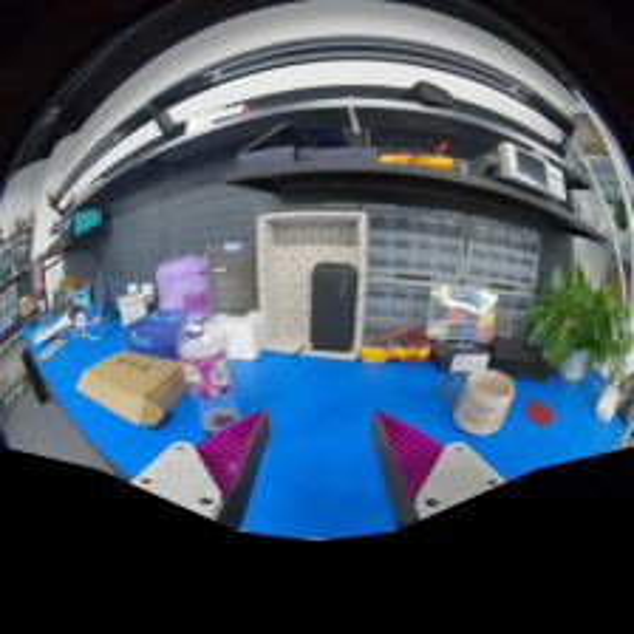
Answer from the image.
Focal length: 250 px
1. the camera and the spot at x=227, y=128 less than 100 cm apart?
yes
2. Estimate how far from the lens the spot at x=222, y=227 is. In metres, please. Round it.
0.82 m
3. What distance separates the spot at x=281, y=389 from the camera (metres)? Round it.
0.48 m
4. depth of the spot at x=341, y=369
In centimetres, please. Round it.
55 cm
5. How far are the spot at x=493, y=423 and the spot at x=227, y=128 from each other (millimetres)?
948 mm
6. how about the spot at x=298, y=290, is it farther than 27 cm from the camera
yes
